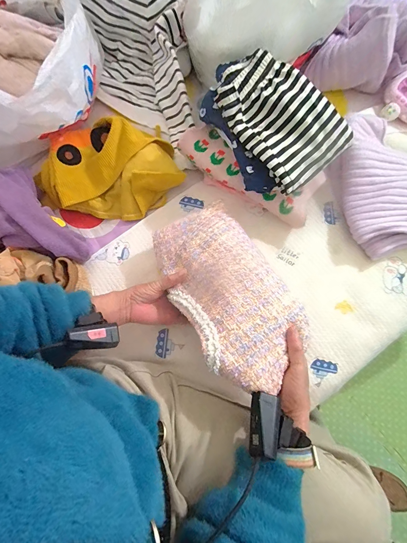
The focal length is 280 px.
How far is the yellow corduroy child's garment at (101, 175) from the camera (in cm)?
56.0
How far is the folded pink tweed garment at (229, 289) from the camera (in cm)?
42.7
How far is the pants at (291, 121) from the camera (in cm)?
46.2
